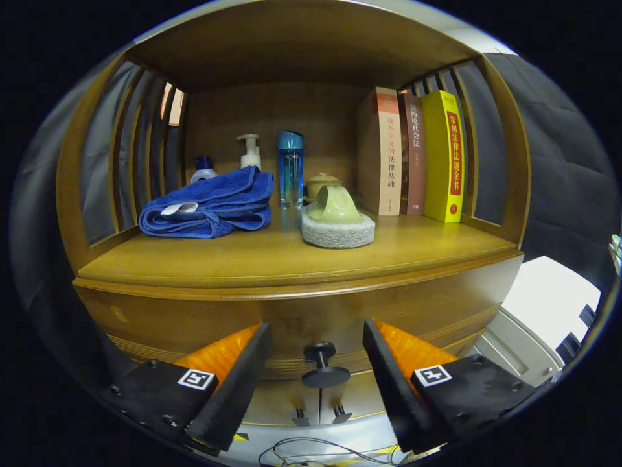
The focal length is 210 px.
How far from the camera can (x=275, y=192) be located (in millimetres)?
459

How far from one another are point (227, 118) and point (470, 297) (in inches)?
22.90

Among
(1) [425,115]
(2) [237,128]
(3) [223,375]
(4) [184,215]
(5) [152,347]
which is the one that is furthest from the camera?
(2) [237,128]

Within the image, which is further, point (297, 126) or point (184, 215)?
point (297, 126)

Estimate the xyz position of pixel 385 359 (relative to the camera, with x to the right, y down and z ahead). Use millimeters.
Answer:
(38, 74, 86)

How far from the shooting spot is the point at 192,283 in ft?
0.46

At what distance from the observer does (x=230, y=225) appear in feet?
0.80

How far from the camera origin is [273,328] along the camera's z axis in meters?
0.14

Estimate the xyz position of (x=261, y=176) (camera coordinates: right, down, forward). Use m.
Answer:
(-0.079, -0.105, 0.325)

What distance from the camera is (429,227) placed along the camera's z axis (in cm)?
27.6

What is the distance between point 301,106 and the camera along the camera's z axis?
0.42m

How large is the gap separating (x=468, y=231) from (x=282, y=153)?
37.1 cm

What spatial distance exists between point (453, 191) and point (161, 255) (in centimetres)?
41.4

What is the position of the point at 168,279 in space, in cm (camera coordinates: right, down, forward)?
(-11.4, 4.1, 13.8)

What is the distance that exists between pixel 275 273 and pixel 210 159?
412mm

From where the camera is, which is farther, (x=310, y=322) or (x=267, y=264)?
(x=267, y=264)

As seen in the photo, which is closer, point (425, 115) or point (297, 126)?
point (425, 115)

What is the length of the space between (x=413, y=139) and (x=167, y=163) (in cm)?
47.6

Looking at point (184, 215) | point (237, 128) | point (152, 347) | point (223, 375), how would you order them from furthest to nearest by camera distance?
1. point (237, 128)
2. point (184, 215)
3. point (152, 347)
4. point (223, 375)

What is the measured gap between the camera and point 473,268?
158mm

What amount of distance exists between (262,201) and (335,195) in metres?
0.10

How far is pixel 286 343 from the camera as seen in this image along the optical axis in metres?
0.14

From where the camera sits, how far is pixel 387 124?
297 millimetres
